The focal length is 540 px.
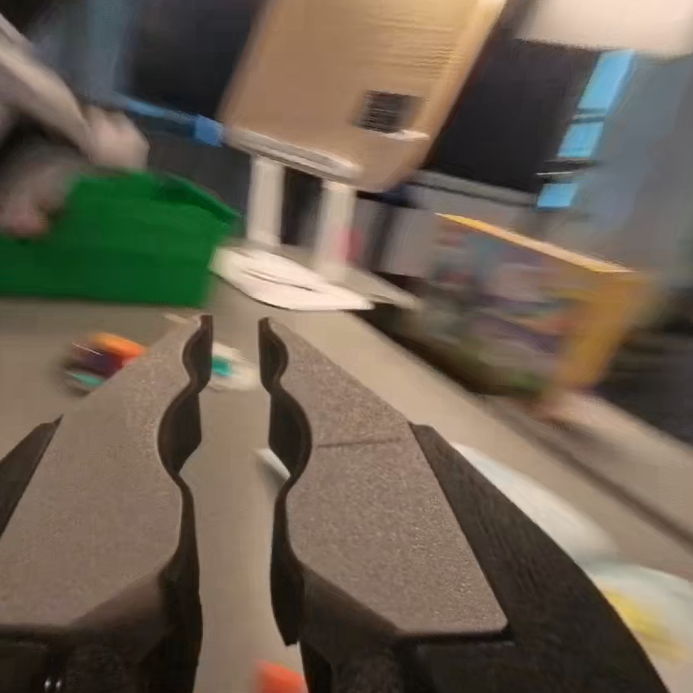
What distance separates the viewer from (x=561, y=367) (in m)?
0.532

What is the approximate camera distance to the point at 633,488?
18.59 inches

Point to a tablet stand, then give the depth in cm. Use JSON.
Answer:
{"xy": [360, 73], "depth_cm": 63.4}

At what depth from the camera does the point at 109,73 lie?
2.614 meters

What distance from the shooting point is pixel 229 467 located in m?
0.319

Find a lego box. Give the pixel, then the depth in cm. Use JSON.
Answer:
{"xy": [528, 303], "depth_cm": 55.2}

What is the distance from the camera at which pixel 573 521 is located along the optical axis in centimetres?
36.5

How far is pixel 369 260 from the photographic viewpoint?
2193mm

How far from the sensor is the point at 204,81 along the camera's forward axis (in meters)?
1.518

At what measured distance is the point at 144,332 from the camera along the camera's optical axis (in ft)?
1.488

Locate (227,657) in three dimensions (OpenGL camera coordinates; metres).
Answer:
(-0.049, -0.124, -0.205)

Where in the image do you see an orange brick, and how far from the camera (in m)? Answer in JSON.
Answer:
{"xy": [280, 681], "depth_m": 0.176}
